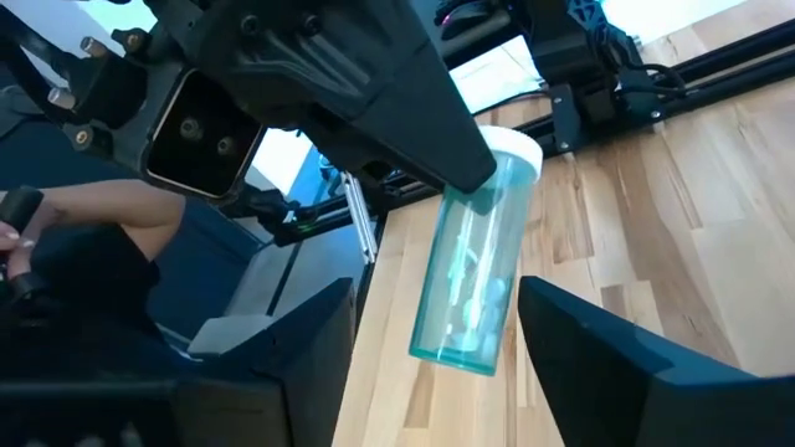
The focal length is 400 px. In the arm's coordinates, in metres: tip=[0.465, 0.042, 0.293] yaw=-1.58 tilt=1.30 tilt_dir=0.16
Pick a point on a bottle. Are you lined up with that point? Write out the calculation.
Bottle: at (465, 299)
Where the gripper would land if it went straight down: (444, 291)
Error right in the image ≈ 0.004 m
Error up in the image ≈ -0.003 m
Image right, in the arm's axes = (cos(yaw), sin(yaw)) = (cos(-1.58), sin(-1.58)) = (-0.009, -1.000)
Image up, in the arm's axes = (-sin(yaw), cos(yaw)) = (1.000, -0.009)
Move = error right * image right + error up * image up = 0.004 * (-0.009, -1.000) + (-0.003) * (1.000, -0.009) = (-0.003, -0.004) m
Goal = tip + move = (0.465, 0.042) + (-0.003, -0.004) = (0.462, 0.038) m
Distance to move = sqrt((-0.003)^2 + (-0.004)^2) = 0.005 m
Lined up (within 0.02 m)? 0.005 < 0.02, so yes
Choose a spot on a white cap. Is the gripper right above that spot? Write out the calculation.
White cap: at (509, 142)
Where the gripper would land if it went straight down: (444, 291)
Error right in the image ≈ 0.032 m
Error up in the image ≈ 0.030 m
Image right, in the arm's axes = (cos(yaw), sin(yaw)) = (cos(-1.58), sin(-1.58)) = (-0.009, -1.000)
Image up, in the arm's axes = (-sin(yaw), cos(yaw)) = (1.000, -0.009)
Move = error right * image right + error up * image up = 0.032 * (-0.009, -1.000) + 0.030 * (1.000, -0.009) = (0.030, -0.032) m
Goal = tip + move = (0.465, 0.042) + (0.030, -0.032) = (0.495, 0.010) m
Distance to move = sqrt(0.030^2 + (-0.032)^2) = 0.044 m
Lined up (within 0.02 m)? 0.044 >= 0.02, so no
